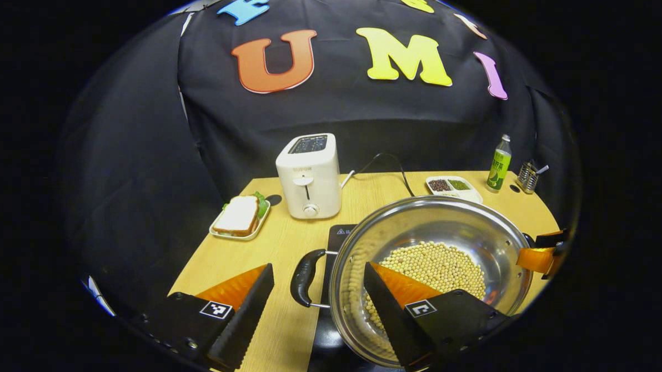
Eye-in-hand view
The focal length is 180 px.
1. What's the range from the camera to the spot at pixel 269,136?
From the look of it, the spot at pixel 269,136 is 22.0 inches from the camera.
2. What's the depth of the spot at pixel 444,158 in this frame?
The spot at pixel 444,158 sits 23.3 inches from the camera.
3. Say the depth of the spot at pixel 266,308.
The image puts the spot at pixel 266,308 at a depth of 7.5 inches.
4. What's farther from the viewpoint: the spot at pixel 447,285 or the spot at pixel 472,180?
Between the spot at pixel 447,285 and the spot at pixel 472,180, the object deeper in the scene is the spot at pixel 472,180.
